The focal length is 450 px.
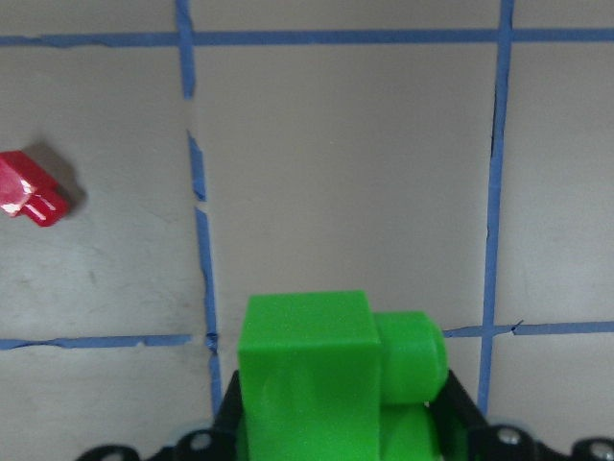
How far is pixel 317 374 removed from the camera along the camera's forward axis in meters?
0.121

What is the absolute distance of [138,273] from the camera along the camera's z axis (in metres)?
0.365

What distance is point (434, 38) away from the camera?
1.087 ft

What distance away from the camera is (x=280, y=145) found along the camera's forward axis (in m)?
0.346

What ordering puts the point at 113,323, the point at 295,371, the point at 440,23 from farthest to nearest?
1. the point at 113,323
2. the point at 440,23
3. the point at 295,371

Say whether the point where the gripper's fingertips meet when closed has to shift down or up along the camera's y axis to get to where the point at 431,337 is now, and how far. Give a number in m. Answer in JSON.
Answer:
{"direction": "up", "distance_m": 0.027}

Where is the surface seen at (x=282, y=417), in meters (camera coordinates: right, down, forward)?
(-0.007, 0.052, 0.124)

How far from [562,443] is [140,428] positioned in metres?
0.388

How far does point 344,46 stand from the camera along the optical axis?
33.0 centimetres

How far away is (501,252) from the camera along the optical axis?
1.215 feet

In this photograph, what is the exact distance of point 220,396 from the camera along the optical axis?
392mm

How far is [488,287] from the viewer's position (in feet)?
1.238

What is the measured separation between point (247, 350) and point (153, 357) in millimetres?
297

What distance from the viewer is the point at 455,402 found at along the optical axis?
0.423ft

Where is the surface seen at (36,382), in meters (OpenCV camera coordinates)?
(-0.236, 0.132, 0.384)

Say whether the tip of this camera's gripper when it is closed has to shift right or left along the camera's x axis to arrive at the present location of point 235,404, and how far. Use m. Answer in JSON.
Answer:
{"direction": "left", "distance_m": 0.033}

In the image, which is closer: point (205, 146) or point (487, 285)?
point (205, 146)

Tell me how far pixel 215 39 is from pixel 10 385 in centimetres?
33.9

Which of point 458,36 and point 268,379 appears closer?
point 268,379

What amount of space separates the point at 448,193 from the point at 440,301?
0.092 meters

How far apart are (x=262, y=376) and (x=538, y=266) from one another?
326mm

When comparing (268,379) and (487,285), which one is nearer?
(268,379)

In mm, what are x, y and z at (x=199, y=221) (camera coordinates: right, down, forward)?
(-88, -7, 357)

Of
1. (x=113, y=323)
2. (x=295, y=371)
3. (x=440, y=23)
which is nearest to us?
(x=295, y=371)

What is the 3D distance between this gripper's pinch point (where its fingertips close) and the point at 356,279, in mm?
215

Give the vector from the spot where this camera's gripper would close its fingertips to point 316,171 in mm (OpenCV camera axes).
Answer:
(-6, -104, 191)

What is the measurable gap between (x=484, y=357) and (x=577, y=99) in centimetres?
22.5
